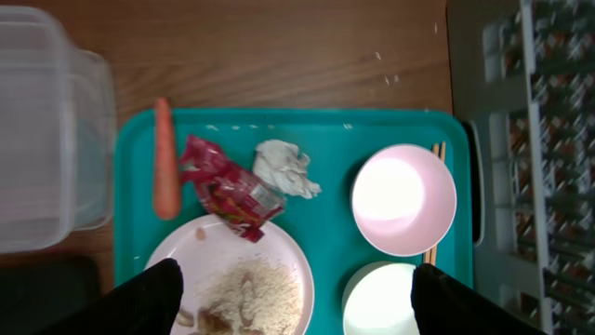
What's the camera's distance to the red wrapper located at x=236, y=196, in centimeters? around 32.6 cm
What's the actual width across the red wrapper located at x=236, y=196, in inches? around 2.3 in
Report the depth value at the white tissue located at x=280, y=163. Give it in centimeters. around 31.7 cm
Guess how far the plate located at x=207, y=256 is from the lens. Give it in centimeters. around 33.9 cm
